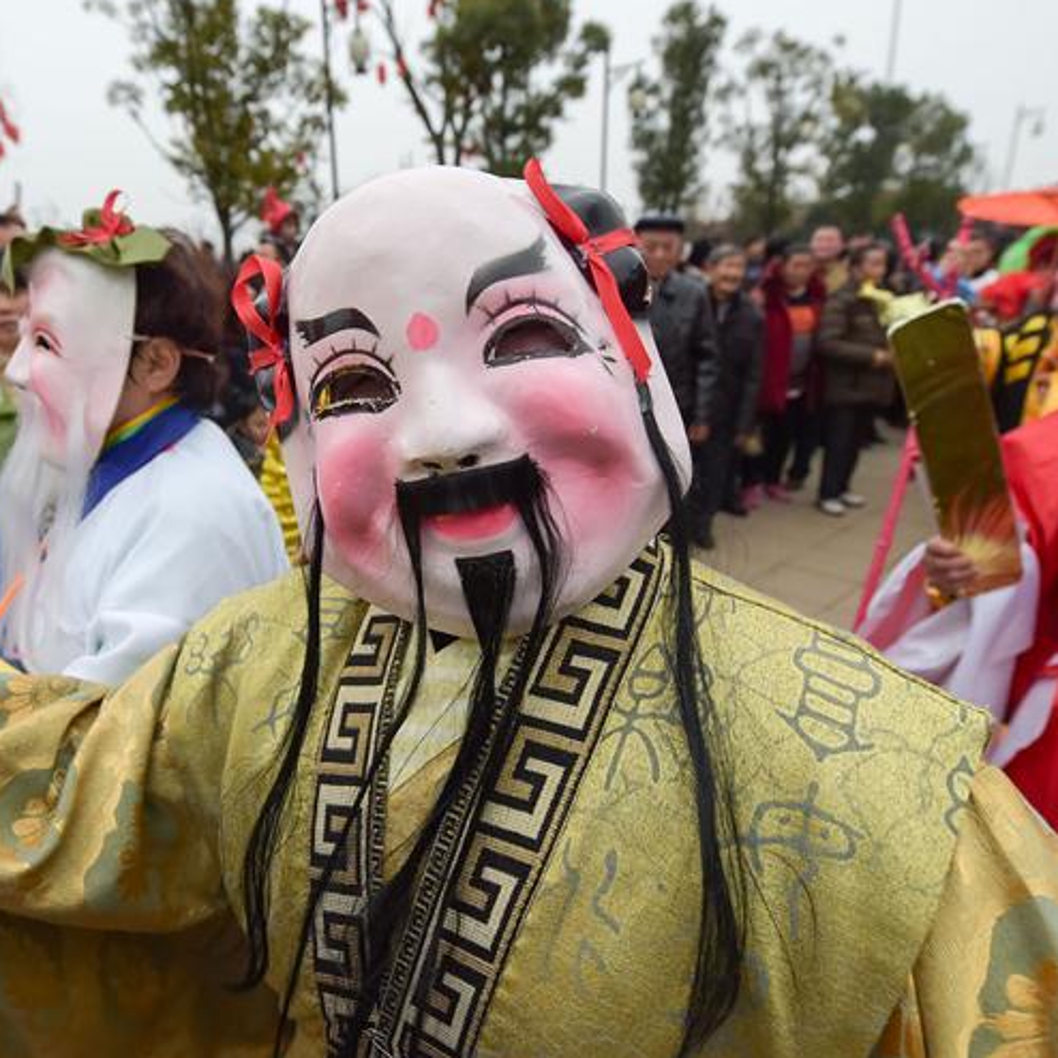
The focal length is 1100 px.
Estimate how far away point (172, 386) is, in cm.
130.2
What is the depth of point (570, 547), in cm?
64.7
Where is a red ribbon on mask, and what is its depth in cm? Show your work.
Location: (594, 264)
Edge pixels: (534, 157), (650, 378)
Size in the image = sqrt((650 - 534)**2 + (378 - 157)**2) = 250 px
True size ~ 15.4 cm
Distance = focal length * true size / size in the image = 1100 * 15.4 / 250 = 67.8 cm
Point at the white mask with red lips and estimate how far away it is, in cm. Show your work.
Location: (463, 395)
Edge pixels: (365, 185), (566, 613)
Size in the image = sqrt((566 - 365)**2 + (613 - 185)**2) = 473 px
True size ~ 27.9 cm
Distance = focal length * true size / size in the image = 1100 * 27.9 / 473 = 64.9 cm
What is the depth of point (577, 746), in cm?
67.2
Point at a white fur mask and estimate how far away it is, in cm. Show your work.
Location: (56, 437)
Edge pixels: (26, 664), (82, 258)
Size in the image = sqrt((82 - 26)**2 + (664 - 258)**2) = 410 px
True size ~ 45.4 cm
Distance = focal length * true size / size in the image = 1100 * 45.4 / 410 = 121.8 cm
